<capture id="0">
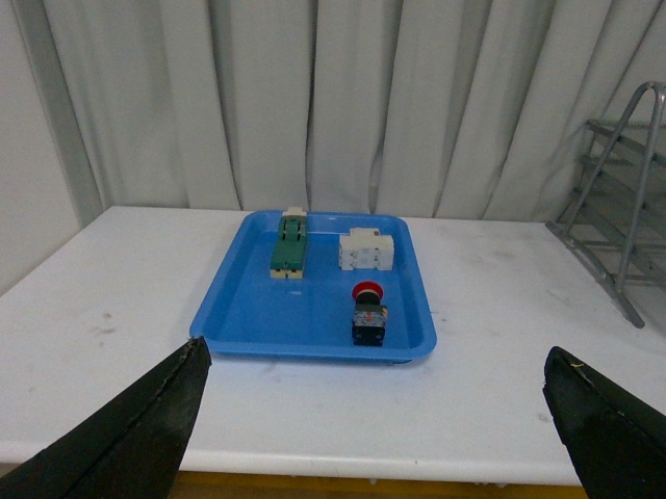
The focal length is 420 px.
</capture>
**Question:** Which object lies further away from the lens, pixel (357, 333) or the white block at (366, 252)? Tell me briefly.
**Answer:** Farther: the white block at (366, 252)

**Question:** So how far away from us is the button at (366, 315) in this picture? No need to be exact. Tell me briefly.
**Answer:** 47 centimetres.

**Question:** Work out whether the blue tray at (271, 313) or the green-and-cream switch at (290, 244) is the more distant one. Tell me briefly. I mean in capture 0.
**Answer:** The green-and-cream switch, by depth.

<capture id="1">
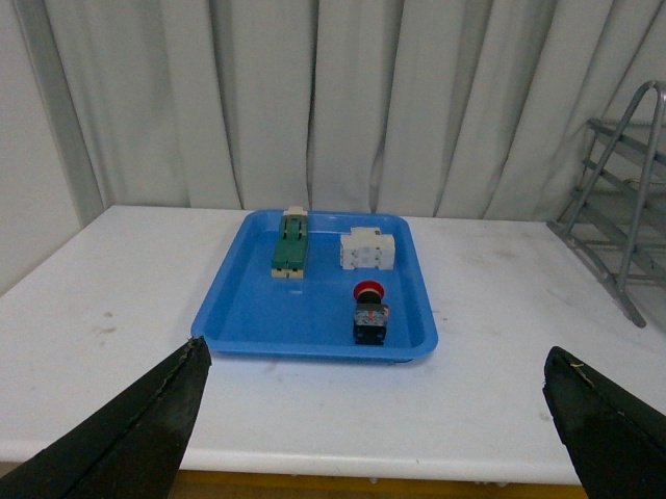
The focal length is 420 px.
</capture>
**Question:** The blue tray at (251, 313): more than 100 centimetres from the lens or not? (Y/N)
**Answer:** N

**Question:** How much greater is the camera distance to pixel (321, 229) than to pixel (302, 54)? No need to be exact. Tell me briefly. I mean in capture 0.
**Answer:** It's 11 centimetres deeper.

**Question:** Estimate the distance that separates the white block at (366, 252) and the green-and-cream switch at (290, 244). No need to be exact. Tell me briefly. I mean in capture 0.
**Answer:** About 11 centimetres apart.

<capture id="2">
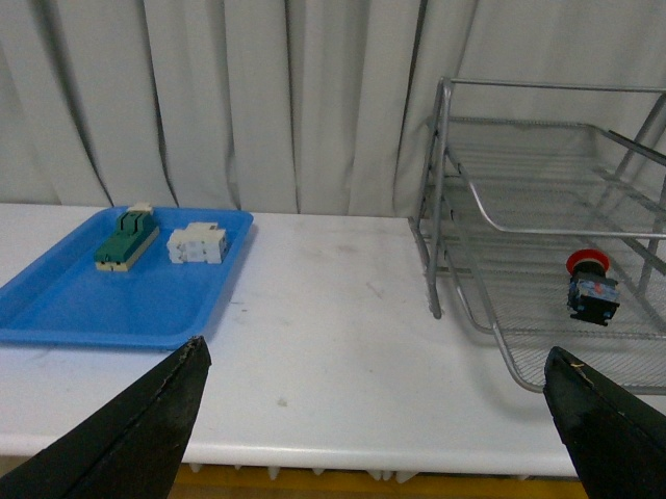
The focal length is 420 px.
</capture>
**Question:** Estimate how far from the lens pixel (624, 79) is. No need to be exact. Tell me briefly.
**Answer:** The camera is 61 centimetres from pixel (624, 79).

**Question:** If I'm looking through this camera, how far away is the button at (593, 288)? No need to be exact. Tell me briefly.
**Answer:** 37 centimetres, roughly.

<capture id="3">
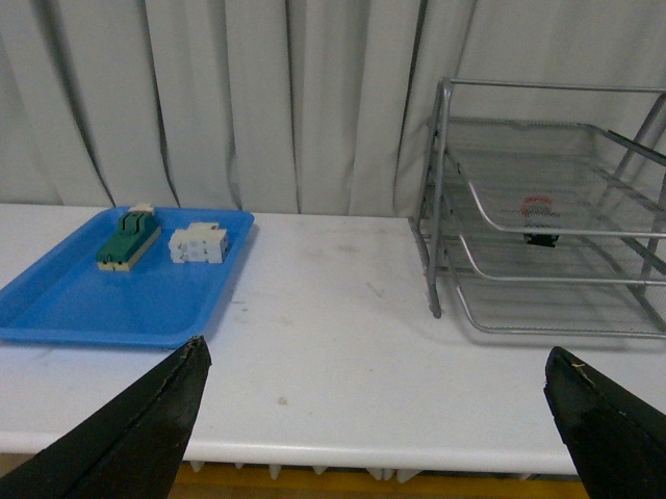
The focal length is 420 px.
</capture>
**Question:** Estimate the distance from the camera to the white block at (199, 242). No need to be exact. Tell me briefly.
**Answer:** I'd estimate 59 centimetres.

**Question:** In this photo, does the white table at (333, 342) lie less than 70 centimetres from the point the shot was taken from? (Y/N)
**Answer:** Y

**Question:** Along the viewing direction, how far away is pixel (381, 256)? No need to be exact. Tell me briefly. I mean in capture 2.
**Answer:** Looks like 64 centimetres.

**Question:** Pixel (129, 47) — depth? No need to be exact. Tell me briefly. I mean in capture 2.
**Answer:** About 59 centimetres.

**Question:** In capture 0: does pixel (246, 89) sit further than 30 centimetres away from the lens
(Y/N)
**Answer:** Y

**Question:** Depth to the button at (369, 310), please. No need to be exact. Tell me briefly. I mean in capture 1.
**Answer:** Around 48 centimetres.

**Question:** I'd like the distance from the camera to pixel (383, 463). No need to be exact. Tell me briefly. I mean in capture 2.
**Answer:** It's 36 centimetres away.

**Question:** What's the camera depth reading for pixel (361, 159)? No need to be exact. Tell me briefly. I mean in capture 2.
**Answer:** The camera is 68 centimetres from pixel (361, 159).

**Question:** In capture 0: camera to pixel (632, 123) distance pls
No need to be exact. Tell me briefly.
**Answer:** I'd say 61 centimetres.

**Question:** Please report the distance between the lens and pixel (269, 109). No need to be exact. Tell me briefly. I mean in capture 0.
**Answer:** The camera is 63 centimetres from pixel (269, 109).

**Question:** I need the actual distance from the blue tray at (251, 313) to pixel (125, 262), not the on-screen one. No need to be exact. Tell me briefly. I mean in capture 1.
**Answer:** Just about 23 centimetres.

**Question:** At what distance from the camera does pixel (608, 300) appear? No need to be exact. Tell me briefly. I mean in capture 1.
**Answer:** Around 56 centimetres.

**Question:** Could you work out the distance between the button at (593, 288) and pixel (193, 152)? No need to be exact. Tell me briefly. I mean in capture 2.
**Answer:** Best guess: 59 centimetres.

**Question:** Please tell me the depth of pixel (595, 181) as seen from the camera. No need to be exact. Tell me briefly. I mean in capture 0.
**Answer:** Maybe 64 centimetres.

